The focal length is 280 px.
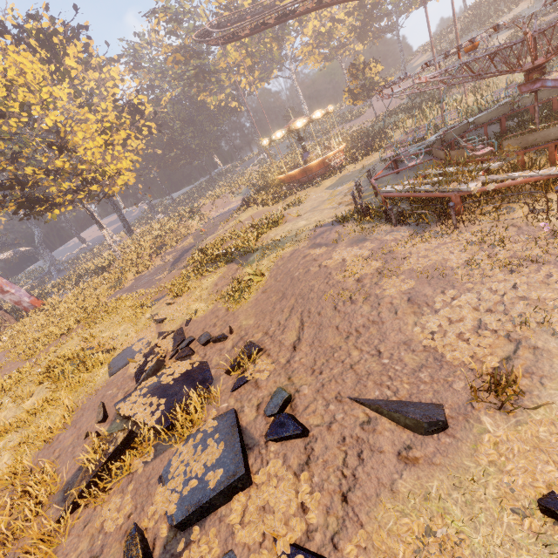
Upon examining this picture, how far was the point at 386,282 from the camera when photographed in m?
6.70

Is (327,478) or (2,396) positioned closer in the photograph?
(327,478)

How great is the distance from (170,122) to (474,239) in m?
71.0

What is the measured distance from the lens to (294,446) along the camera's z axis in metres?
4.56

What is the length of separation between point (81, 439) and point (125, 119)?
46.0m

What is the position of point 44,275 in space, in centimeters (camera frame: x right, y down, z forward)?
(-5315, -69, 6334)

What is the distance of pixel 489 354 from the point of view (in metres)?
4.47

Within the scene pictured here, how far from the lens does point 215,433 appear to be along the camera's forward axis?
17.6 feet

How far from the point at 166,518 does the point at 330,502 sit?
2632mm

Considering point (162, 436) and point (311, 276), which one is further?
point (311, 276)

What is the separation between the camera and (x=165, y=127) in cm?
6062

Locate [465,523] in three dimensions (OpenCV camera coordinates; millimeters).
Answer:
(1992, 2618, 2986)

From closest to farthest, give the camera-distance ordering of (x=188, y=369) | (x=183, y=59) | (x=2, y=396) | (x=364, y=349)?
1. (x=364, y=349)
2. (x=188, y=369)
3. (x=2, y=396)
4. (x=183, y=59)

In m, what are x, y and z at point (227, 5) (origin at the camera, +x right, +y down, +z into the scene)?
(-8.74, -46.08, 47.03)

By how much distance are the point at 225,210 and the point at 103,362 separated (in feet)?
106

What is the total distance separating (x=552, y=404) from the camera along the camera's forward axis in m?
3.37

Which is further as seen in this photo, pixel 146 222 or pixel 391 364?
pixel 146 222

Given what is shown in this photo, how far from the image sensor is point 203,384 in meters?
6.98

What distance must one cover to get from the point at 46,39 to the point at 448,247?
50.1 m

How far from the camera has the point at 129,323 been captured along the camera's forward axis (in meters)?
12.9

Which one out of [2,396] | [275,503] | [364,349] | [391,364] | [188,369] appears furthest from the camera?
[2,396]

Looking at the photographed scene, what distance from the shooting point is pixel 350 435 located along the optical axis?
4.33 meters

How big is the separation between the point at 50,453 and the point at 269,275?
827 cm
